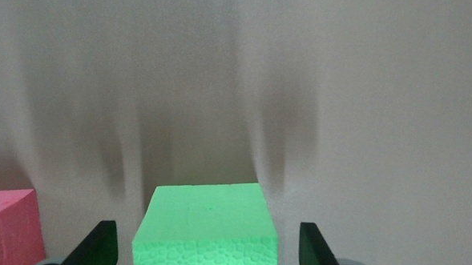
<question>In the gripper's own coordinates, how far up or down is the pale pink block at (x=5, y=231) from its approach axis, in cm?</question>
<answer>That's 1.0 centimetres up, gripper frame.</answer>
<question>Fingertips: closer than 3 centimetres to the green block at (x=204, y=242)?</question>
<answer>no</answer>
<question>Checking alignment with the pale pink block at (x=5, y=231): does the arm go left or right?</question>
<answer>That's left.</answer>
